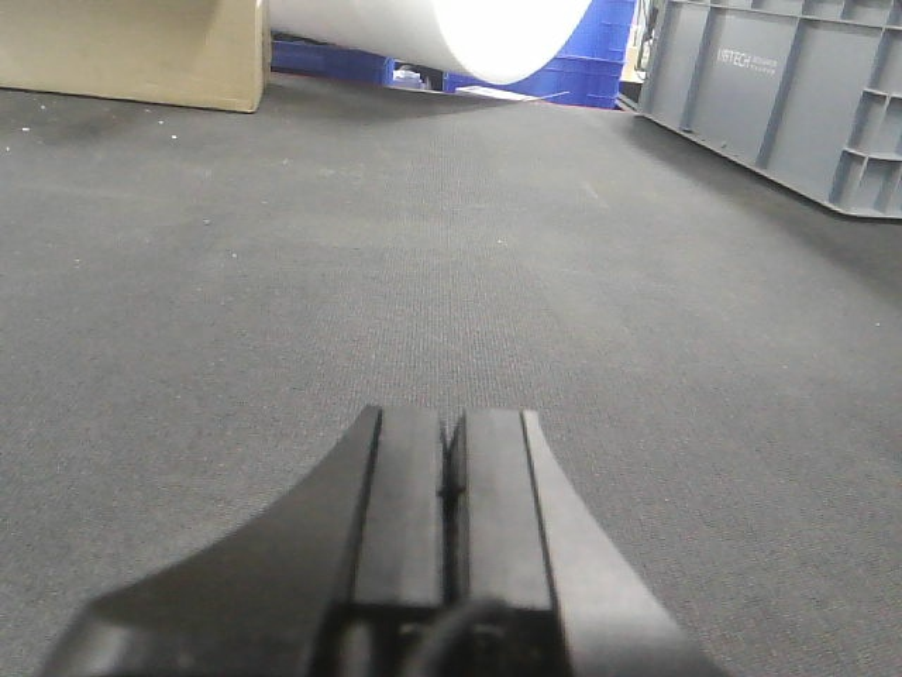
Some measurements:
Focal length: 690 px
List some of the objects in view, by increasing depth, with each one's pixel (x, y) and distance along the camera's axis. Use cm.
- gray plastic crate: [805, 95]; 83.0 cm
- cardboard box: [213, 54]; 91.3 cm
- white cylinder: [493, 41]; 110.0 cm
- blue plastic crate: [296, 57]; 127.3 cm
- blue plastic crate: [579, 81]; 153.6 cm

